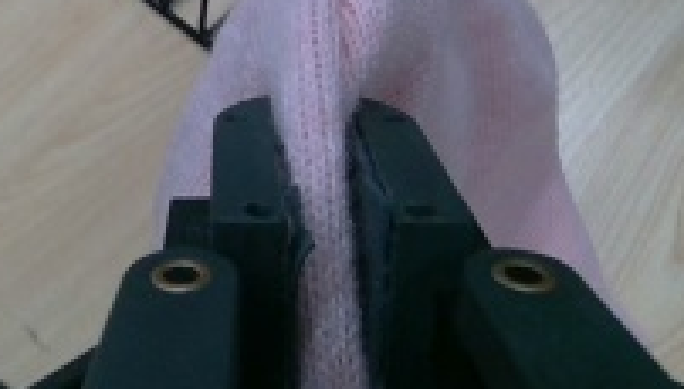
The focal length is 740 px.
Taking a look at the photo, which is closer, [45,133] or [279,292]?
[279,292]

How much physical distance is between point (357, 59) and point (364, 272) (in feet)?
0.10

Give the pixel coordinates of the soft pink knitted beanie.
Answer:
(431, 69)

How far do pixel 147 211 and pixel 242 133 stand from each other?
0.23 meters

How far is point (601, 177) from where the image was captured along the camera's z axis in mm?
302

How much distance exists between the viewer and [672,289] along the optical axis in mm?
284

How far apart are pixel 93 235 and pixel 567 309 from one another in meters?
0.27

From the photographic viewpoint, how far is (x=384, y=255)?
0.08 m

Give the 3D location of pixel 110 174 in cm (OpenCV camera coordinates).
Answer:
(-10.5, -0.9, 32.2)

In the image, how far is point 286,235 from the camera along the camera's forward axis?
0.262ft

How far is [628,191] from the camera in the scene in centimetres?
29.9

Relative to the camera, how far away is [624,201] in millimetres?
297

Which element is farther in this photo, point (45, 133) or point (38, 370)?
point (45, 133)

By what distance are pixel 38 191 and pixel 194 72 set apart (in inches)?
3.56

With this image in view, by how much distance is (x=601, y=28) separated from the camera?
32.9 centimetres

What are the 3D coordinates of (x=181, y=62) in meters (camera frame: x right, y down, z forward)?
(-0.077, -0.063, 0.342)

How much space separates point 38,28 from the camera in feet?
1.18

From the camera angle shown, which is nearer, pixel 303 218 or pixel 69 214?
pixel 303 218
